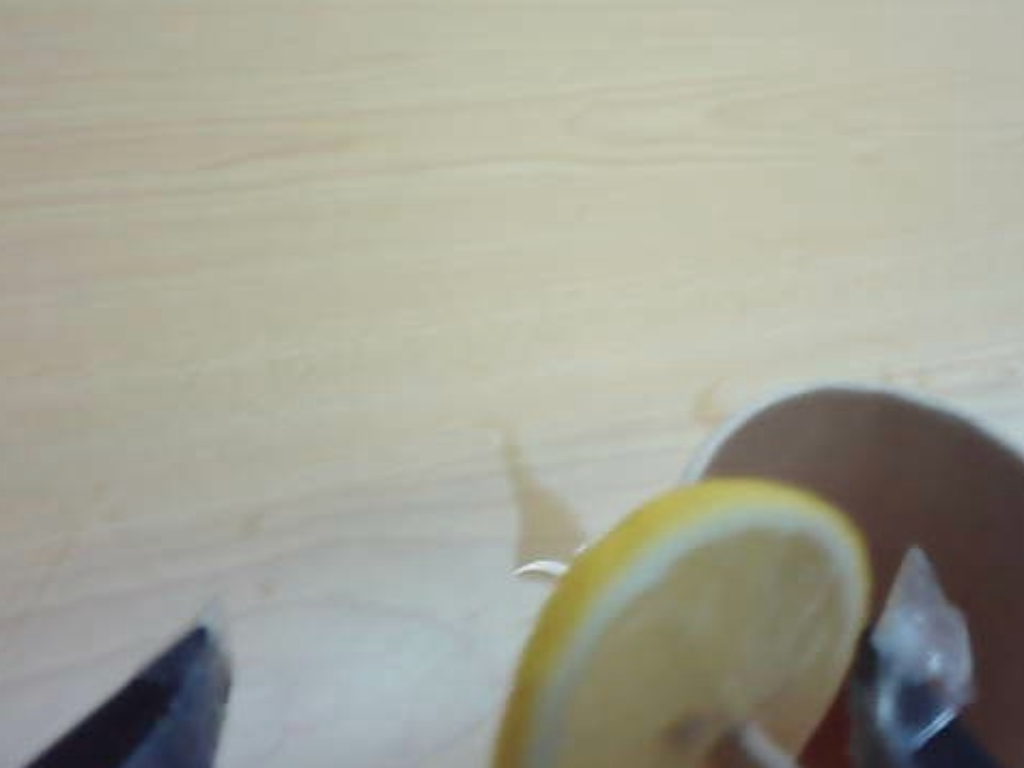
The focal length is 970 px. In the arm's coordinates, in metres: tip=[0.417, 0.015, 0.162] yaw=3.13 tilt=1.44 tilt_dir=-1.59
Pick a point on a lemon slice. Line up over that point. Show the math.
Lemon slice: at (685, 640)
Going straight down, the gripper lands at: (521, 763)
Offset right in the picture ≈ 0.018 m
Offset up in the picture ≈ 0.014 m
Picture right, in the arm's axes = (cos(yaw), sin(yaw)) = (cos(3.13), sin(3.13)) = (-1.000, 0.012)
Picture up, in the arm's axes = (-sin(yaw), cos(yaw)) = (-0.012, -1.000)
Move = offset right · picture right + offset up · picture up = 0.018 · (-1.000, 0.012) + 0.014 · (-0.012, -1.000) = (-0.018, -0.014) m
Target = tip + move = (0.417, 0.015) + (-0.018, -0.014) = (0.399, 0.001) m
Length of the move = √((-0.018)² + (-0.014)²) = 0.023 m
Lined up before the move (within 0.02 m)? 0.023 ≥ 0.02, so no
